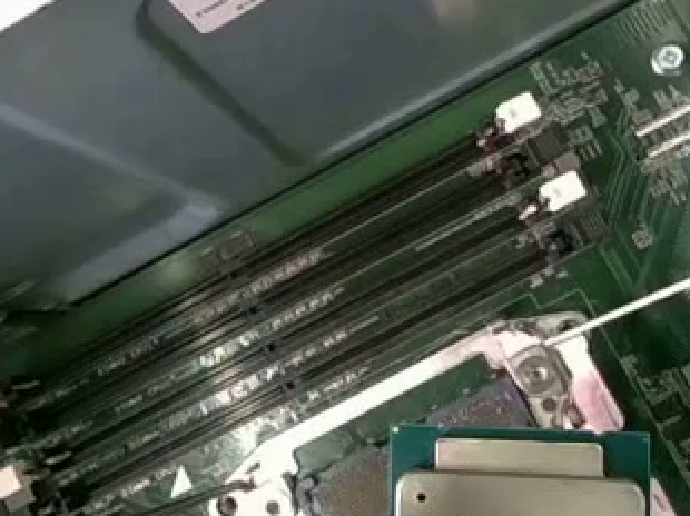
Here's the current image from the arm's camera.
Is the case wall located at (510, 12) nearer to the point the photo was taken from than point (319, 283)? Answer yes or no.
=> Yes.
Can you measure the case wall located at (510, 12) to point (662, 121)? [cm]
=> 5.4 cm.
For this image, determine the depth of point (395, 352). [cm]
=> 21.7 cm.
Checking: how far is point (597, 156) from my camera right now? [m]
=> 0.214 m.
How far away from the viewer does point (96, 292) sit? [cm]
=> 23.2 cm.
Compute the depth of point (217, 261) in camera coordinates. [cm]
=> 22.5 cm.
